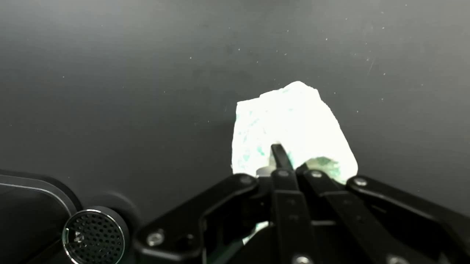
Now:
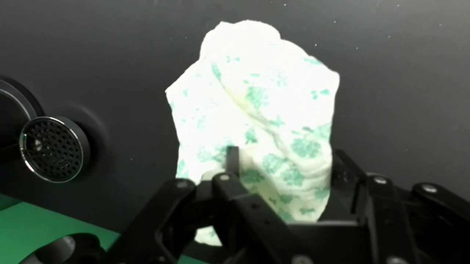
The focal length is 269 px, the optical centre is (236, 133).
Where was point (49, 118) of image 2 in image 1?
[88, 210]
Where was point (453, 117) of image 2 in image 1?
[451, 156]
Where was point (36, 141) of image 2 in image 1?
[76, 232]
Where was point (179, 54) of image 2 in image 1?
[203, 136]
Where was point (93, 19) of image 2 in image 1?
[124, 116]
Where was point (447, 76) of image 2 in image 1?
[437, 123]
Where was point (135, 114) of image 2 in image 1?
[167, 193]
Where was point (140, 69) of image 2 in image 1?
[169, 153]
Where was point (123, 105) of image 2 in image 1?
[156, 186]
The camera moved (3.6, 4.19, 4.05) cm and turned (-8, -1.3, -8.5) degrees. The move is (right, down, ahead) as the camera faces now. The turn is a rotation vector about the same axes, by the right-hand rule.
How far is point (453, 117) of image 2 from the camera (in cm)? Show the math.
Same point in image 1: (451, 156)
Lens distortion: small
Corrected for the turn = (451, 156) rotated by (8, 1.3, 8.5) degrees = (456, 151)
Disparity in y = 151 − 117 = 34 px
Pixels from centre = 151 − 133 = 18 px
Depth = (focal length × move down − pixels from centre × move ahead) ÷ disparity = (269 × 4.19 − 18 × 4.05) ÷ 34 = (1127.11 − 72.9) ÷ 34 = 1054.21 ÷ 34 = 31.0 cm
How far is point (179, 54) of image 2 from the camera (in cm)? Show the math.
Same point in image 1: (203, 136)
Lens distortion: small
Corrected for the turn = (203, 136) rotated by (8, 1.3, 8.5) degrees = (212, 94)
Disparity in y = 94 − 54 = 40 px
Pixels from centre = 94 − 133 = -39 px
Depth = (focal length × move down − pixels from centre × move ahead) ÷ disparity = (269 × 4.19 − (-39) × 4.05) ÷ 40 = (1127.11 − (-157.95)) ÷ 40 = 1285.06 ÷ 40 = 32.1 cm
